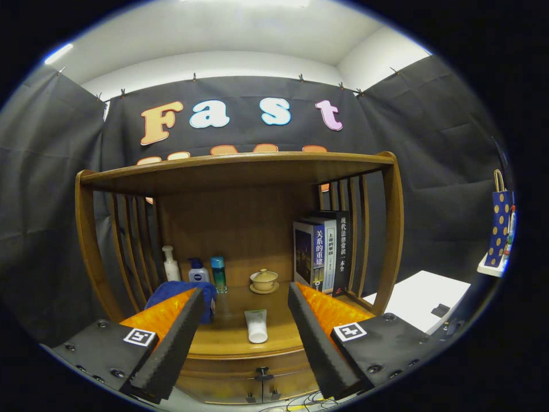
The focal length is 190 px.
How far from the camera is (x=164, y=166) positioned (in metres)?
0.20

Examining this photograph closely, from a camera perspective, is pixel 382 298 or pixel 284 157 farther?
pixel 382 298

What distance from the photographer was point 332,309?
0.10 meters

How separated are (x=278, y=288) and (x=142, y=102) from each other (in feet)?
4.55

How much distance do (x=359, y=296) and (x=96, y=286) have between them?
57.5 cm

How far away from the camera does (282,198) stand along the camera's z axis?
0.62 meters

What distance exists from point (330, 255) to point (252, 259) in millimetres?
269

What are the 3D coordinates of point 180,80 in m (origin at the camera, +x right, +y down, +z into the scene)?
(-0.564, -0.985, 0.858)

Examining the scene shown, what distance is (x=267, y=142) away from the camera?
0.96 m

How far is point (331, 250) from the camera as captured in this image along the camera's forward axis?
1.428 feet

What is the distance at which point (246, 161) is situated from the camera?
224 millimetres

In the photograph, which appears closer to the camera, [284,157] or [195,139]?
[284,157]

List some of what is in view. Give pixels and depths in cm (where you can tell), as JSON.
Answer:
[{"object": "wooden cabinet", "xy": [239, 172]}, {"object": "saucer", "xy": [264, 290], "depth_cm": 50.6}, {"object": "counter", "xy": [228, 337], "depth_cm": 28.5}]

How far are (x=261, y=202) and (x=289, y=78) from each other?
112.4 centimetres

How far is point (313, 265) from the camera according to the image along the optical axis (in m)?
0.42

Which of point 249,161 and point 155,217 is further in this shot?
point 155,217

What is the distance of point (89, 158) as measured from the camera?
2.166 feet

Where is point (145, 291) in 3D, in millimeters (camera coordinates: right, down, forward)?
(-325, 256, 352)
